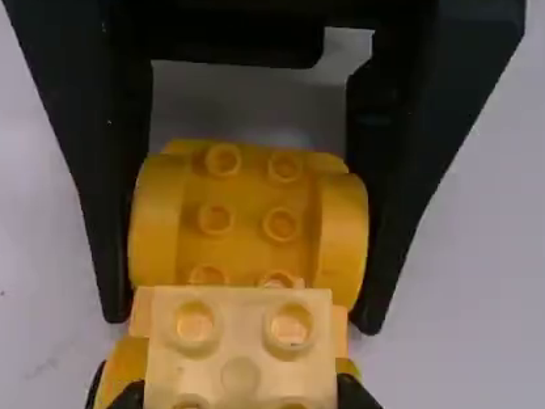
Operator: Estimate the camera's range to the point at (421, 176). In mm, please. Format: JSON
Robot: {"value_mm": 114}
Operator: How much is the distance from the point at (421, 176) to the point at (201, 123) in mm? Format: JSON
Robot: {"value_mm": 78}
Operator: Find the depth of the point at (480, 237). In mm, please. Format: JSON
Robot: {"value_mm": 159}
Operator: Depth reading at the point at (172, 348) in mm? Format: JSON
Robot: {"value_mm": 86}
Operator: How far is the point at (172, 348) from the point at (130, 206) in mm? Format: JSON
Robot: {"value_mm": 45}
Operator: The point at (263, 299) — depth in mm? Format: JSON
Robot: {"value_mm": 91}
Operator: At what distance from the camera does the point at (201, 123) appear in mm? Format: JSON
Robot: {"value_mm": 165}
